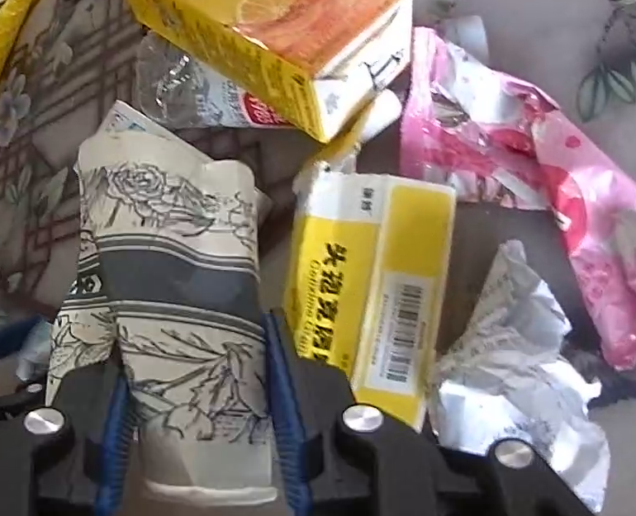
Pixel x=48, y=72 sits 38 centimeters from the camera.
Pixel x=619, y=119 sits 20 centimeters from the camera.
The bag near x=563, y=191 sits 16 centimeters from the camera.
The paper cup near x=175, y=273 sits 10 centimeters from the camera.
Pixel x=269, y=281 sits 25 centimeters from the camera.
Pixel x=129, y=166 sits 11 centimeters from the camera.
